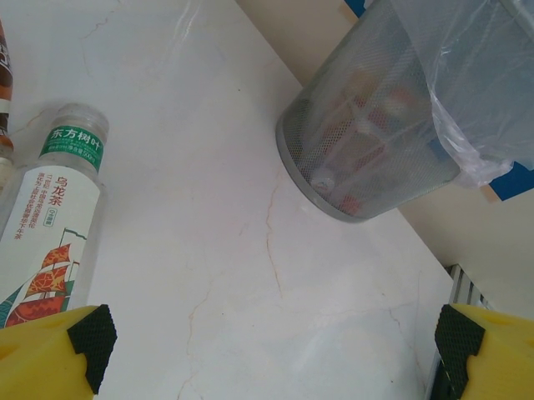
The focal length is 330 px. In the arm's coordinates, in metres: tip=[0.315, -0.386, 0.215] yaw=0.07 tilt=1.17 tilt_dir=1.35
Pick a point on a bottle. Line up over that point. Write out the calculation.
Bottle: pixel (52, 197)
Spot straight below the gripper: (112, 388)
Offset right in the image ≈ -0.075 m
Offset up in the image ≈ 0.091 m
Image right, in the arm's axes = (cos(yaw), sin(yaw)) = (cos(0.07), sin(0.07)) = (0.998, 0.070)
Image up, in the arm's axes = (-sin(yaw), cos(yaw)) = (-0.070, 0.998)
Move = offset right × image right + offset up × image up = -0.075 × (0.998, 0.070) + 0.091 × (-0.070, 0.998) = (-0.081, 0.086) m
Target = tip + move = (0.315, -0.386) + (-0.081, 0.086) = (0.234, -0.300) m
Distance to move = √((-0.081)² + 0.086²) = 0.118 m
Already lined up (within 0.02 m)? 0.118 ≥ 0.02, so no
